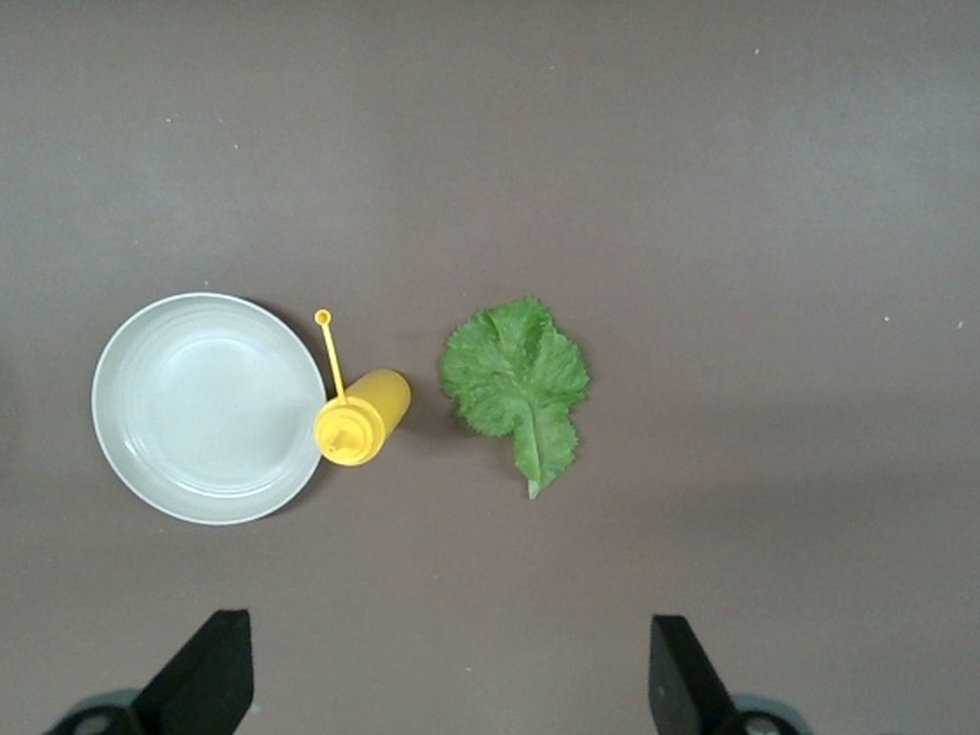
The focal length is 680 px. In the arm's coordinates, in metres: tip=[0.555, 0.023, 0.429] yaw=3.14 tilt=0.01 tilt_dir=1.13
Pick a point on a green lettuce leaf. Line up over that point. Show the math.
Green lettuce leaf: pixel (516, 375)
Going straight down, the gripper lands at: (486, 392)
Error right in the picture ≈ 0.025 m
Error up in the picture ≈ 0.014 m
Picture right, in the arm's axes = (cos(yaw), sin(yaw)) = (cos(3.14), sin(3.14)) = (-1.000, 0.002)
Picture up, in the arm's axes = (-sin(yaw), cos(yaw)) = (-0.002, -1.000)
Move = error right · picture right + error up · picture up = 0.025 · (-1.000, 0.002) + 0.014 · (-0.002, -1.000) = (-0.025, -0.014) m
Goal = tip + move = (0.555, 0.023) + (-0.025, -0.014) = (0.530, 0.009) m
Length of the move = √((-0.025)² + (-0.014)²) = 0.029 m
Lined up before moving (within 0.02 m)? 0.029 ≥ 0.02, so no
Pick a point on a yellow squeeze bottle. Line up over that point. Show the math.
Yellow squeeze bottle: pixel (354, 424)
Going straight down, the gripper lands at: (486, 392)
Error right in the picture ≈ -0.083 m
Error up in the picture ≈ -0.001 m
Picture right, in the arm's axes = (cos(yaw), sin(yaw)) = (cos(3.14), sin(3.14)) = (-1.000, 0.002)
Picture up, in the arm's axes = (-sin(yaw), cos(yaw)) = (-0.002, -1.000)
Move = error right · picture right + error up · picture up = -0.083 · (-1.000, 0.002) + (-0.001) · (-0.002, -1.000) = (0.083, 0.001) m
Goal = tip + move = (0.555, 0.023) + (0.083, 0.001) = (0.638, 0.024) m
Length of the move = √(0.083² + 0.001²) = 0.083 m
Lined up before moving (within 0.02 m)? 0.083 ≥ 0.02, so no
